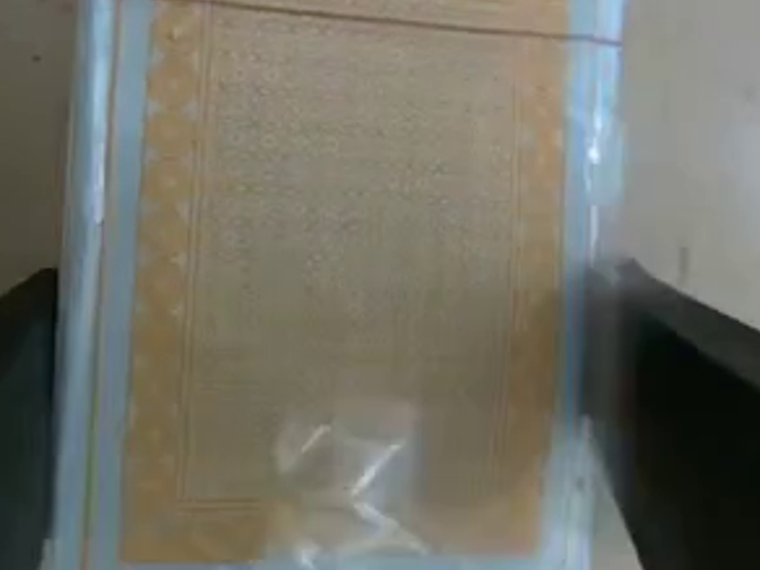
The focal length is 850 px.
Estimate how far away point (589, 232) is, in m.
0.089
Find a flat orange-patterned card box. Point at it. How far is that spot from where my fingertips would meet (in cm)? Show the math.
Where the fingertips would meet: pixel (337, 310), depth ≈ 10.9 cm
Flat orange-patterned card box: pixel (324, 214), depth ≈ 8.2 cm
Ahead = object depth − fingertip depth = 8.2 − 10.9 = -2.7 cm
Right of the fingertips ≈ -0.4 cm
Down from the fingertips ≈ -1.4 cm
Distance = √(ahead² + right² + down²) = √((-2.7)² + (-0.4)² + (-1.4)²) = 3.1 cm
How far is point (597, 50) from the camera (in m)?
0.088
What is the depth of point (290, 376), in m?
0.081
